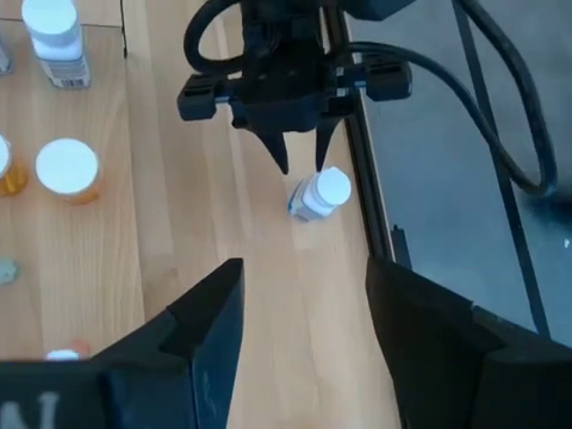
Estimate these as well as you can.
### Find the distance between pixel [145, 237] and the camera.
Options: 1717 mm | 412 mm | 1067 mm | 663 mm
412 mm

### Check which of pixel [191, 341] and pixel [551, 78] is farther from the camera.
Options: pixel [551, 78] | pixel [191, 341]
pixel [551, 78]

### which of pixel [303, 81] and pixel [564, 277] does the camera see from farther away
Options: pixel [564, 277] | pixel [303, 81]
pixel [564, 277]

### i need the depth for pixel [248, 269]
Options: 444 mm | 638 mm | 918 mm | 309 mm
444 mm

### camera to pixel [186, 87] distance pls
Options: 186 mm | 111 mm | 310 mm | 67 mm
310 mm

